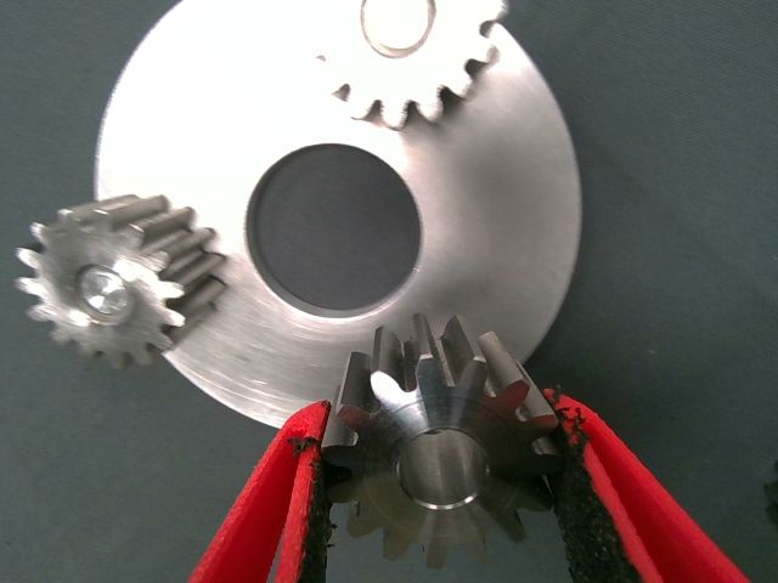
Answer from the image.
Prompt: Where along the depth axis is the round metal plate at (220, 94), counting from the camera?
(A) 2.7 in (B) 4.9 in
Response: B

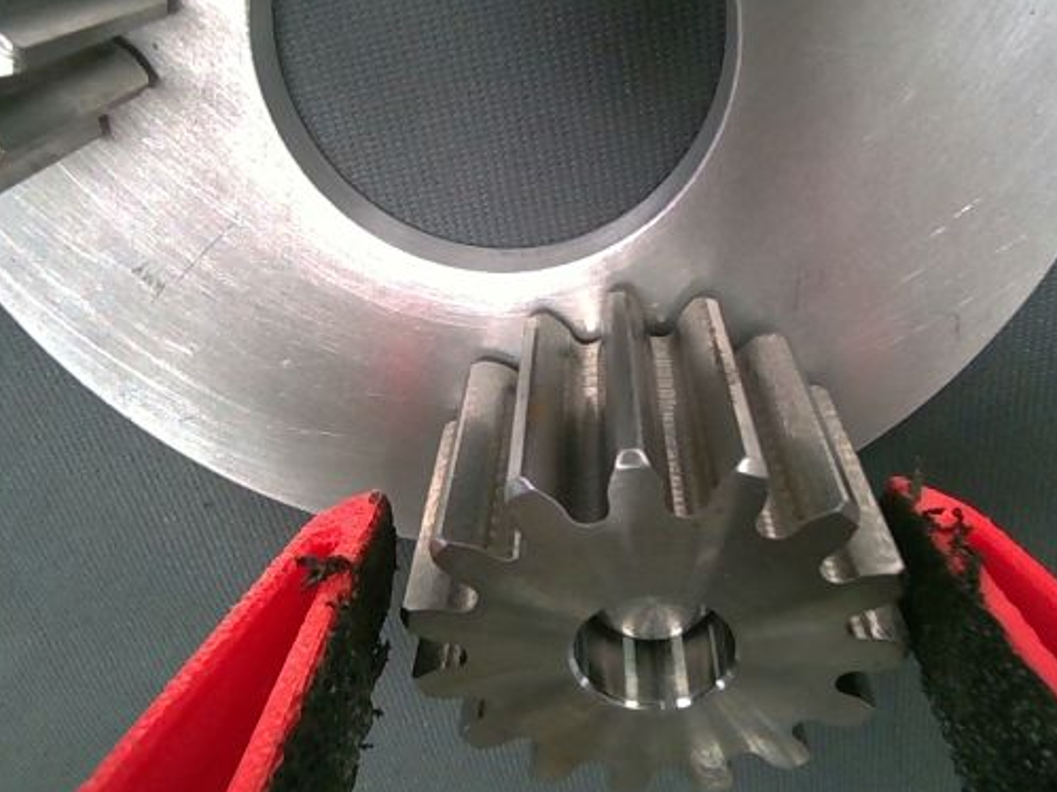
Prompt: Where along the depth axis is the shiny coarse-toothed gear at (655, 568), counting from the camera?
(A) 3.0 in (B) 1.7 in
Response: A

